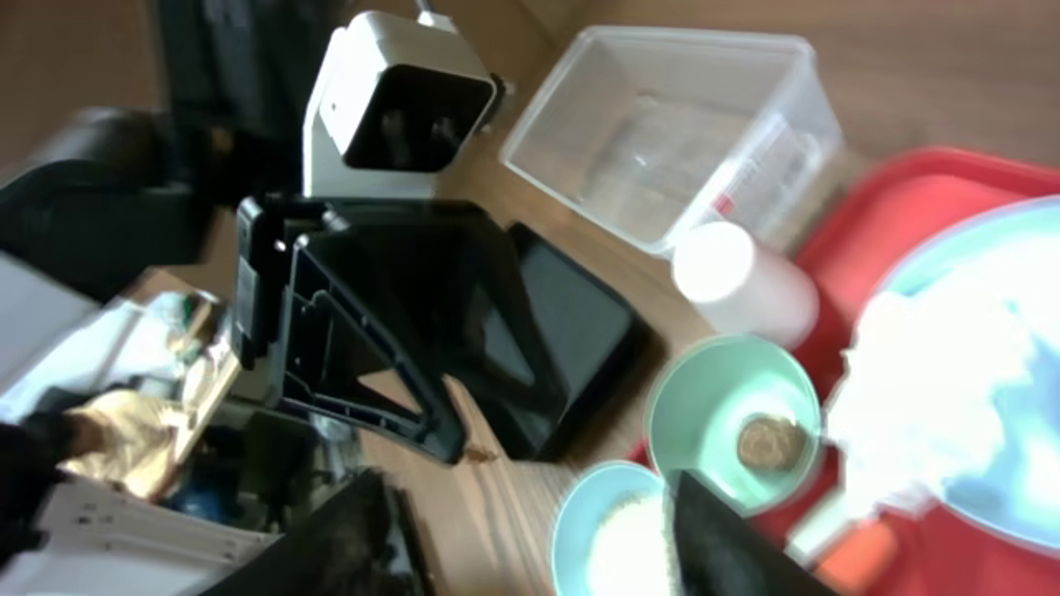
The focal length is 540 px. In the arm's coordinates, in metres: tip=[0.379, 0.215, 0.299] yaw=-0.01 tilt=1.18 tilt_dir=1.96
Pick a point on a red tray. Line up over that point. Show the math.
Red tray: at (933, 187)
Going straight down, the gripper lands: below the image
Offset right in the image ≈ 0.091 m
Offset up in the image ≈ 0.241 m
Image right, in the arm's axes = (cos(yaw), sin(yaw)) = (cos(-0.01), sin(-0.01)) = (1.000, -0.010)
Image up, in the arm's axes = (-sin(yaw), cos(yaw)) = (0.010, 1.000)
Move = offset right × image right + offset up × image up = 0.091 × (1.000, -0.010) + 0.241 × (0.010, 1.000) = (0.093, 0.240) m
Goal = tip + move = (0.379, 0.215) + (0.093, 0.240) = (0.472, 0.455) m
Length of the move = √(0.093² + 0.240²) = 0.257 m
Lined up to begin with (within 0.02 m)? 0.257 ≥ 0.02, so no
